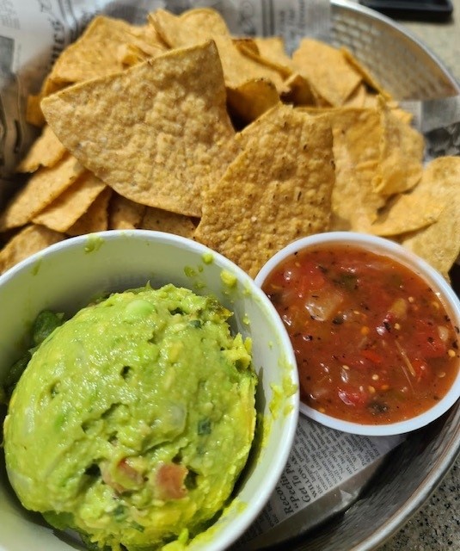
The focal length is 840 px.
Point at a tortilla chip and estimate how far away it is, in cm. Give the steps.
Pixel: (150, 128)
Edges: (49, 123), (233, 130)
Size in pixels = √((233 − 49)² + (130 − 123)²) = 184 px
Real size ≈ 6.8 cm
Distance = focal length × real size / size in pixels = 840 × 6.8 / 184 = 31.0 cm
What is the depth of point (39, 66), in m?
0.339
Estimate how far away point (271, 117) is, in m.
0.312
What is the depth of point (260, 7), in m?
0.381
